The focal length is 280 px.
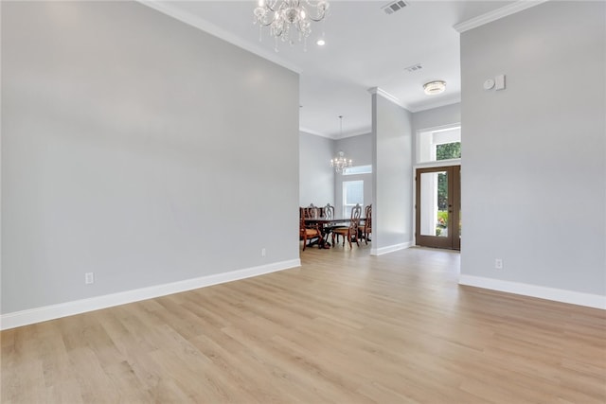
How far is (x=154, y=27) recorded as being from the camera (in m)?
3.43

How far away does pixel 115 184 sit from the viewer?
311cm

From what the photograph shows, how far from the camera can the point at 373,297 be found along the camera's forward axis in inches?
133

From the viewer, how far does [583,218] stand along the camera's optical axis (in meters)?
3.15

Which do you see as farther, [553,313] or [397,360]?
[553,313]

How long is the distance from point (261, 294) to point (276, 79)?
3.45m

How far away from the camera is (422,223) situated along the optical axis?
24.5ft

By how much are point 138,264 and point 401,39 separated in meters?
4.74

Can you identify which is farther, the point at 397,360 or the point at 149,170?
the point at 149,170

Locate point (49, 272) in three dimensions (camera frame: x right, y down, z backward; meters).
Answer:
(-2.43, 0.67, -2.73)

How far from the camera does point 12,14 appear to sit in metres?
2.58

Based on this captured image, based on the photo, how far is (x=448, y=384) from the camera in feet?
5.65

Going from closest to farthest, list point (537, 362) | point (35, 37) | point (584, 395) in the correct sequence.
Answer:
point (584, 395), point (537, 362), point (35, 37)

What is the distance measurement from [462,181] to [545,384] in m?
2.85

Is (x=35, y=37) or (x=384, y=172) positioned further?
(x=384, y=172)

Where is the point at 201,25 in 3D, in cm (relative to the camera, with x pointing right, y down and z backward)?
(-136, -237, -380)

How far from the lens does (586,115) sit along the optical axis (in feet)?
10.4

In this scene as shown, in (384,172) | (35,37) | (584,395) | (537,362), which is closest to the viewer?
(584,395)

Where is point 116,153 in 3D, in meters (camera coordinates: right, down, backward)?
(-2.05, -0.53, -3.13)

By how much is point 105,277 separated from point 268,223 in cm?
227

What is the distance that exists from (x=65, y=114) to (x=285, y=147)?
2955 mm

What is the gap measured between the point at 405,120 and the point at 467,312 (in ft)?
18.2

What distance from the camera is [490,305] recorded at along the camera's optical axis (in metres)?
3.14
